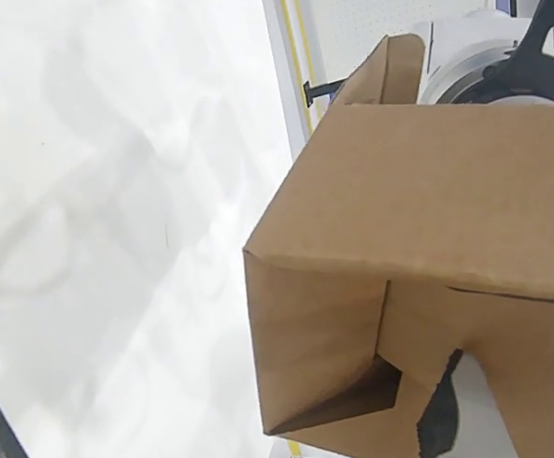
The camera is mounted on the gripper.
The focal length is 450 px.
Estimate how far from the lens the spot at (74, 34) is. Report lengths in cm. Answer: Approx. 25.7 centimeters.
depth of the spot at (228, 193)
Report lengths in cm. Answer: Approx. 43.1 centimeters.
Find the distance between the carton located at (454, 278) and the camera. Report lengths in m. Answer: Approx. 0.089 meters.
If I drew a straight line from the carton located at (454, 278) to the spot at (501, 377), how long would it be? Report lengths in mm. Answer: Approx. 38 millimeters.
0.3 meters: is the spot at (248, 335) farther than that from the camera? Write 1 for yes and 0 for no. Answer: 1
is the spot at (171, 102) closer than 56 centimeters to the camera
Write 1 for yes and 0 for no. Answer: 1
